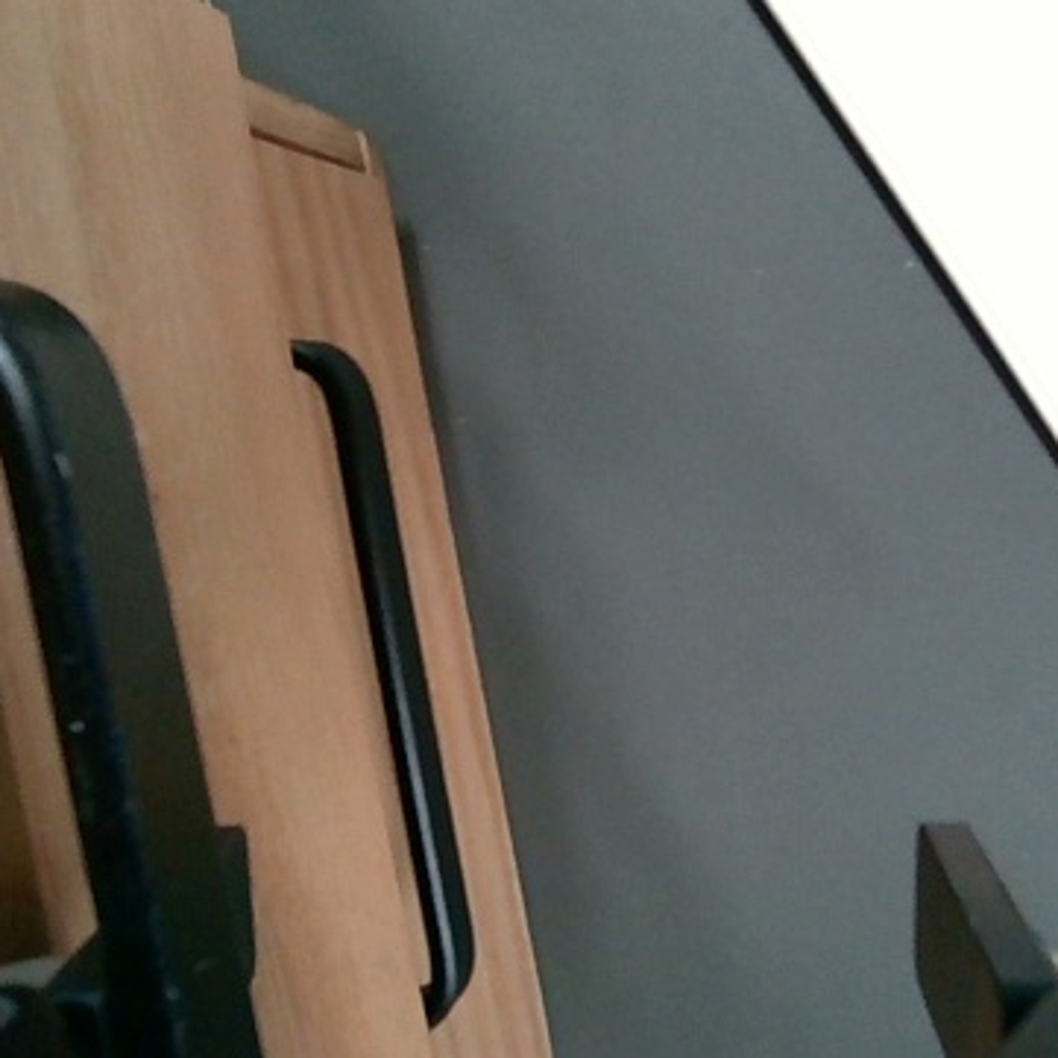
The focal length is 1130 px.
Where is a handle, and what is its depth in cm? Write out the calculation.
Pixel: (320, 361)
Opposite edges: (327, 344), (459, 997)
Size in pixels = √((459 − 327)² + (997 − 344)²) = 666 px
Actual size ≈ 15.9 cm
Distance = focal length × actual size ÷ size in pixels = 1130 × 15.9 ÷ 666 = 27.0 cm
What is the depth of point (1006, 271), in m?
0.35
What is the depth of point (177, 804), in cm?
11.5
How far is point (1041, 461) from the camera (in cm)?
35.3
